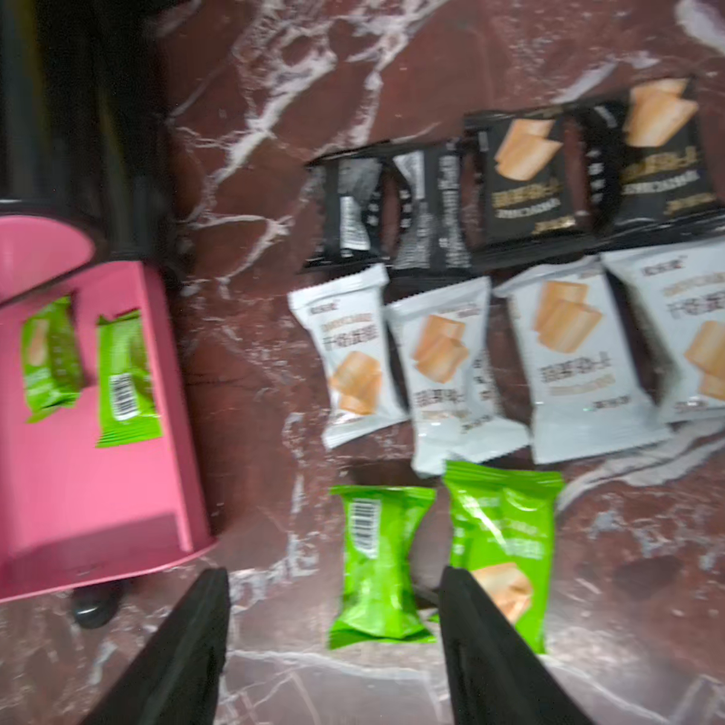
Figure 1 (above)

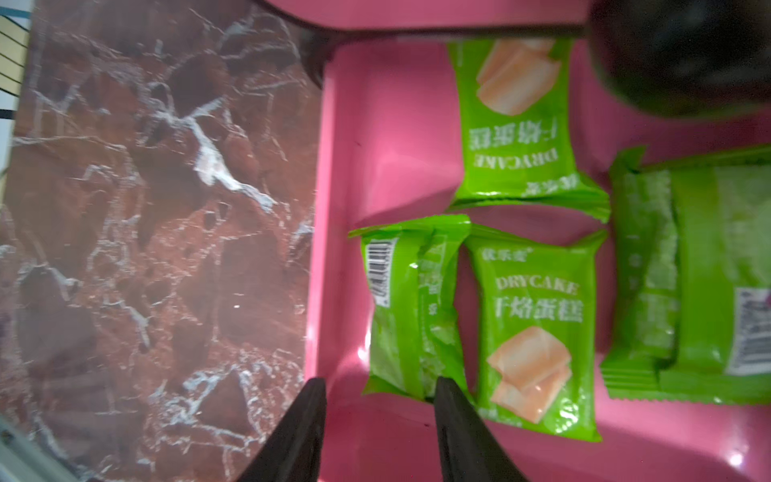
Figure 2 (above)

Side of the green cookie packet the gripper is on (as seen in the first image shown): left
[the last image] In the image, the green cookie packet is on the right.
